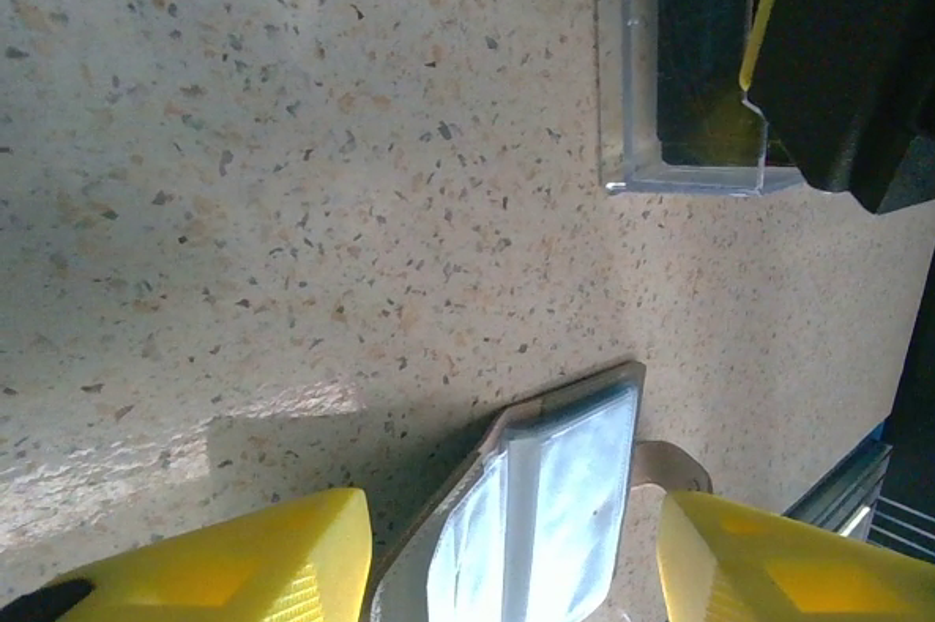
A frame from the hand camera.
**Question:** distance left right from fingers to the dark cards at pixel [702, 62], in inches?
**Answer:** right: 2.2 inches

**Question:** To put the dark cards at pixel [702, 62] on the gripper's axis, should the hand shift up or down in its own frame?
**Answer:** up

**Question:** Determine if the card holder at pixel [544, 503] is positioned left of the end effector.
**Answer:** no

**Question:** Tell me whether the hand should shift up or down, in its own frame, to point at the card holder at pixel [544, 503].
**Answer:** down

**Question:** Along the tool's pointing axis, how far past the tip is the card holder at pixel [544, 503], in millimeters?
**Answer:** about 81 millimeters

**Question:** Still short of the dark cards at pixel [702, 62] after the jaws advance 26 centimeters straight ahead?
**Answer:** no

